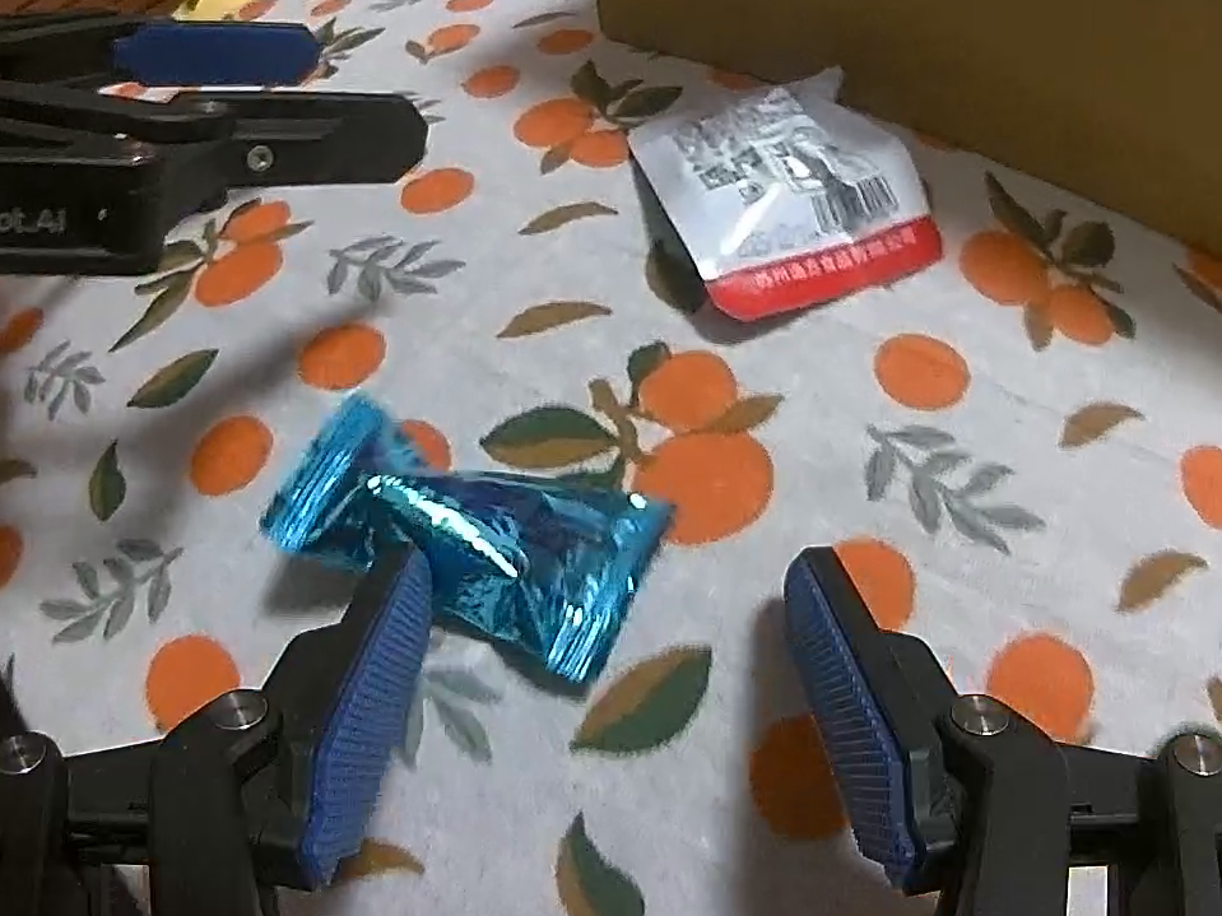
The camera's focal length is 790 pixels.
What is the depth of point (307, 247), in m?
0.200
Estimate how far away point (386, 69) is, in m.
0.266
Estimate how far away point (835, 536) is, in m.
0.133
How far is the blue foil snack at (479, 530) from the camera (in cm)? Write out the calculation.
True size ≈ 6.0 cm
Endpoints: (307, 453), (631, 599)
Size in pixels = √((631 − 307)² + (599 − 453)²) = 355 px
Distance = focal length × true size / size in pixels = 790 × 6.0 / 355 = 13.4 cm
